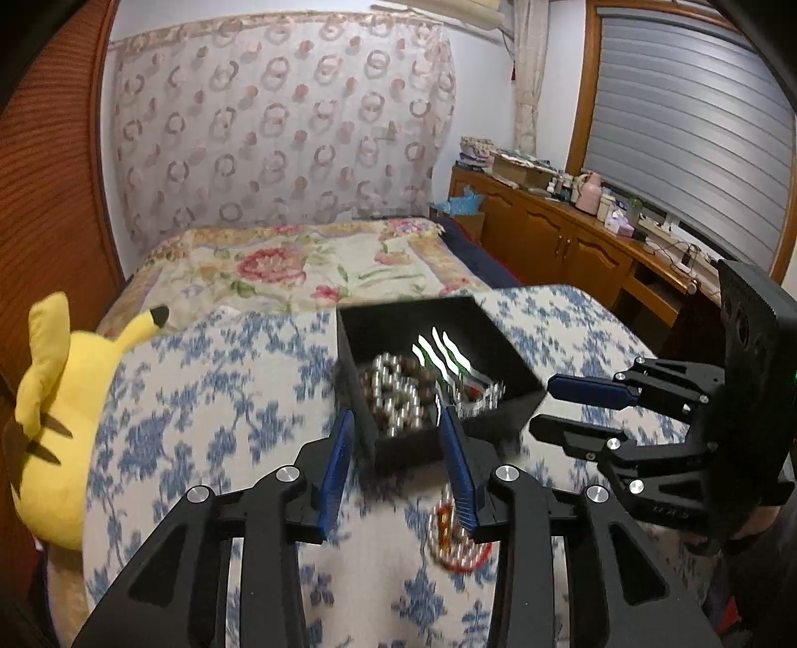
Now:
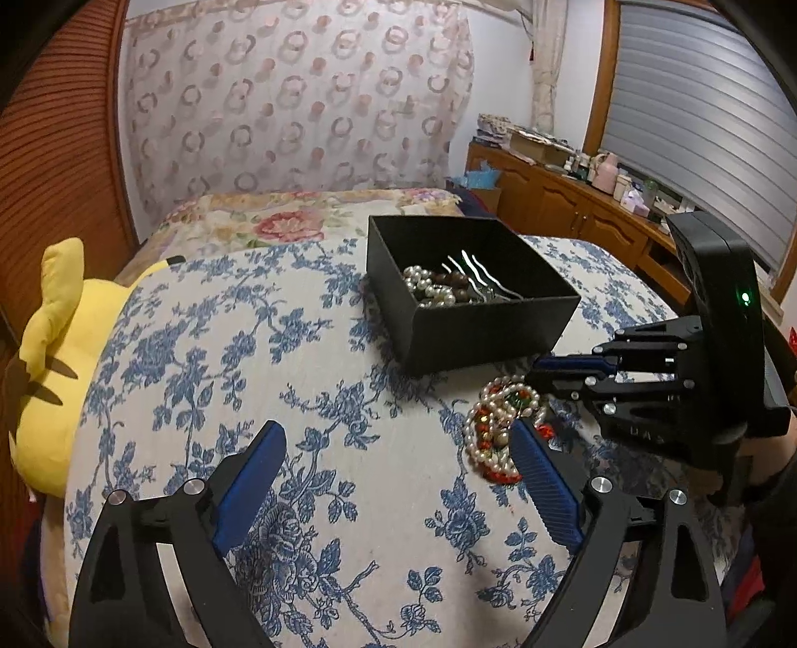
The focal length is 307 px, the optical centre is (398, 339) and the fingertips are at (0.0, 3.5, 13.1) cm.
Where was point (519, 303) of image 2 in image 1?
[477, 411]
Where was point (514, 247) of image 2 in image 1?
[485, 330]
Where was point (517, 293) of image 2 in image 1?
[487, 376]
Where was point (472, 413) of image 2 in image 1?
[434, 511]
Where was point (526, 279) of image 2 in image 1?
[495, 362]
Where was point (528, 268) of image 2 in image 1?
[497, 353]
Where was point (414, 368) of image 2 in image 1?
[381, 468]
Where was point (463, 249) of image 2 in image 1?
[434, 327]
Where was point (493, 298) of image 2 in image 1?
[461, 388]
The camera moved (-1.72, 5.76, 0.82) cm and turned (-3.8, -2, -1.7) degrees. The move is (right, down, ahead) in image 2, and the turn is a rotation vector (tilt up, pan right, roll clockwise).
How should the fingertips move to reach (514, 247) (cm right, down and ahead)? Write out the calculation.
Same point in image 1: (485, 330)
Lens distortion: too large to triangulate
Estimated depth ≈ 25.5 cm
Right of the camera ≈ 10.5 cm
Down from the camera ≈ -8.3 cm
From the fingertips = (right, down, depth) − fingertips = (10.5, -8.3, 25.5) − (0.0, 3.5, 13.1) = (10.5, -11.8, 12.4) cm
Between the fingers? no
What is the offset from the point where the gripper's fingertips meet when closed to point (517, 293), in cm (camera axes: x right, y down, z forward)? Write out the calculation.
Same point in image 1: (487, 376)
Lens distortion: small
With the camera's turn undone = (487, 376) rotated by (3.8, 2, 1.7) degrees = (497, 359)
Disparity in y = 359 − 293 = 66 px
Pixels from centre = 359 − 339 = 20 px
Depth = (focal length × move down − pixels from centre × move ahead) / disparity = (307 × 5.76 − 20 × 0.82) / 66 = (1768.32 − 16.4) / 66 = 1751.92 / 66 = 26.5 cm
Right of the camera ≈ 11.0 cm
Down from the camera ≈ -4.2 cm
From the fingertips = (right, down, depth) − fingertips = (11.0, -4.2, 26.5) − (0.0, 3.5, 13.1) = (11.0, -7.7, 13.4) cm
Between the fingers? no
